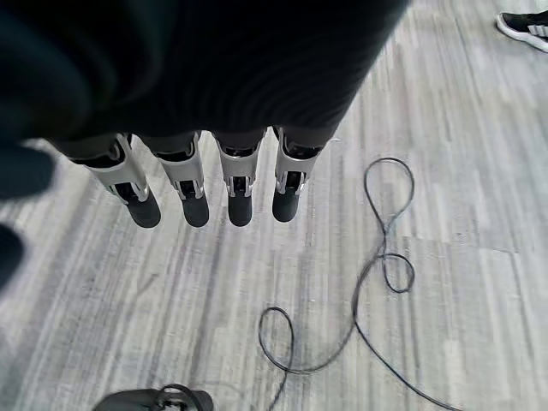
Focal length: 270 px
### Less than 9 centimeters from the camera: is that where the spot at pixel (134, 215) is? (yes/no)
No

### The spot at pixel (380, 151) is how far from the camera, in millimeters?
667

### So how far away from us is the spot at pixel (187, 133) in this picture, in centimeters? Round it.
7

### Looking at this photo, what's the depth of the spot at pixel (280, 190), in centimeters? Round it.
13

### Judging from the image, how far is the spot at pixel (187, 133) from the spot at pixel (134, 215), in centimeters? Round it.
9

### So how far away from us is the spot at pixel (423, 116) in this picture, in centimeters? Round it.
73

